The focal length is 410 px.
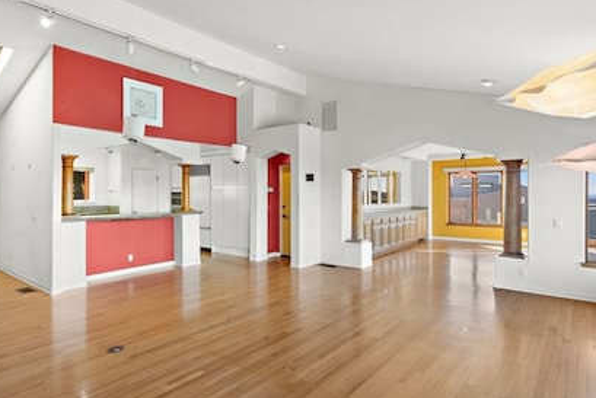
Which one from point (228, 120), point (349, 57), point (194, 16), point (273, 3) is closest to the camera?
point (273, 3)

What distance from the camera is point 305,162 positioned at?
8.08 meters

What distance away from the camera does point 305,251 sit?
318 inches

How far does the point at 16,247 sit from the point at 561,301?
27.8 ft

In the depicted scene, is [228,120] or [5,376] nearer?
[5,376]

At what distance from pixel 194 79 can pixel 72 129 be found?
259 cm

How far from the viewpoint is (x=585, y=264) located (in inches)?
234

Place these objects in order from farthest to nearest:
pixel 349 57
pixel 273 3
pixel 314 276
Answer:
pixel 314 276, pixel 349 57, pixel 273 3

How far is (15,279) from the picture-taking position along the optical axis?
6559 millimetres

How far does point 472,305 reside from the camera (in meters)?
5.53

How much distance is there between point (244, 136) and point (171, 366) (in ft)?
19.8

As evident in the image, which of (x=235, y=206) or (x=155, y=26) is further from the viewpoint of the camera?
(x=235, y=206)

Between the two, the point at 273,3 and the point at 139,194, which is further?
the point at 139,194

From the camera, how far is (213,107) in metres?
8.31

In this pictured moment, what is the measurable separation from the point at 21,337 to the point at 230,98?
6112 millimetres

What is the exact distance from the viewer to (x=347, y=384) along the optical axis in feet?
10.6

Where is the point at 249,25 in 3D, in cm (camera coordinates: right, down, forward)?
(-58, -205, 474)

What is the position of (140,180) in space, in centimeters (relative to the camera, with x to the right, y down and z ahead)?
(-314, -38, 788)

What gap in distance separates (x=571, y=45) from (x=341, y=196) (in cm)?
492

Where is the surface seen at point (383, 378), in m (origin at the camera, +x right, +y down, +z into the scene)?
(0.67, 1.42, 3.35)

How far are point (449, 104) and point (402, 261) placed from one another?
3526 millimetres

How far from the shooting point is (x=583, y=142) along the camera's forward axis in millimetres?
5783

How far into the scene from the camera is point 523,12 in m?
3.05
